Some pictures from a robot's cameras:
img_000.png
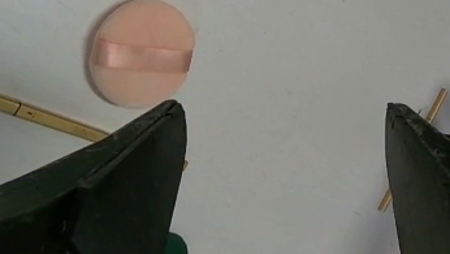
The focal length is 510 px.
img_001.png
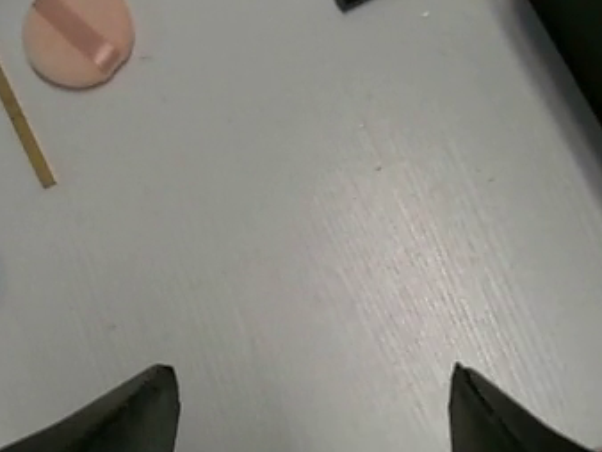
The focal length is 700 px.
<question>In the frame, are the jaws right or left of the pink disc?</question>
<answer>right</answer>
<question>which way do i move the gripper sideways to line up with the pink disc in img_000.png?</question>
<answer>left</answer>
